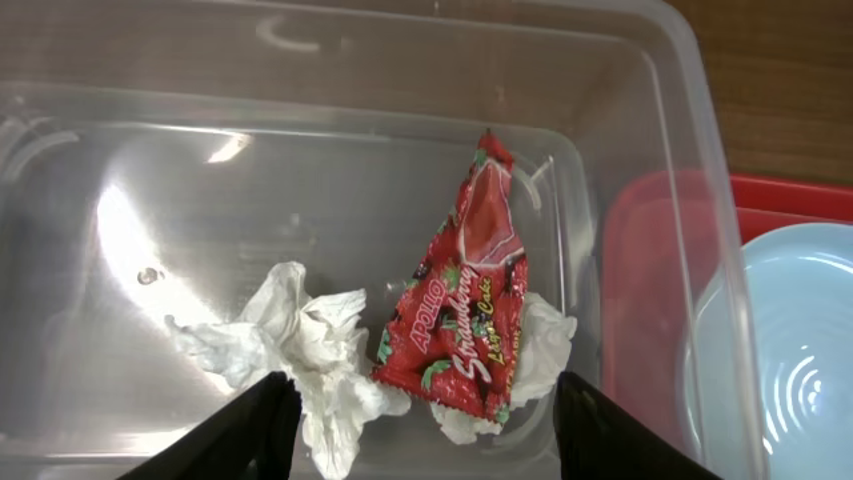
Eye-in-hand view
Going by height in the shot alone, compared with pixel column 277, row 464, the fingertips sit higher.
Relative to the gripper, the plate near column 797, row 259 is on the right.
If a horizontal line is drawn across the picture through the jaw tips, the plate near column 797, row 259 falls above it.
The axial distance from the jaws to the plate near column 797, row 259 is 14 centimetres.
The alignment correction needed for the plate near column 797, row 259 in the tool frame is 21 centimetres right and 4 centimetres down.
